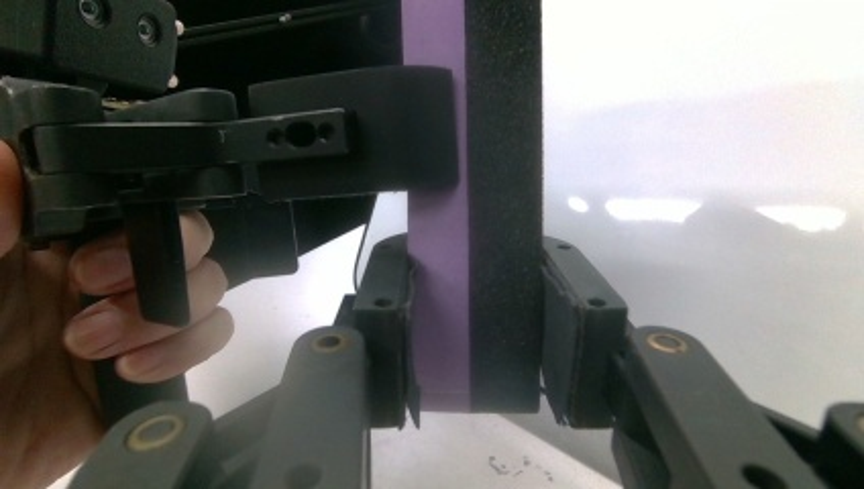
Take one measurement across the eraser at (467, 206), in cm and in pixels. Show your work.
True size: about 2.4 cm
Opposite edges: (408, 206), (541, 206)
Size in pixels = 541 - 408 = 133 px
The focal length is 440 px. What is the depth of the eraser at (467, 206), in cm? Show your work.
Distance = focal length * true size / size in pixels = 440 * 2.4 / 133 = 7.9 cm
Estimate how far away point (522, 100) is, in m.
0.080
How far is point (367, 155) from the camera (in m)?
0.080
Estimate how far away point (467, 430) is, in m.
0.226
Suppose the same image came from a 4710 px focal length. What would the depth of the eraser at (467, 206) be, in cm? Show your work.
Distance = focal length * true size / size in pixels = 4710 * 2.4 / 133 = 85.0 cm
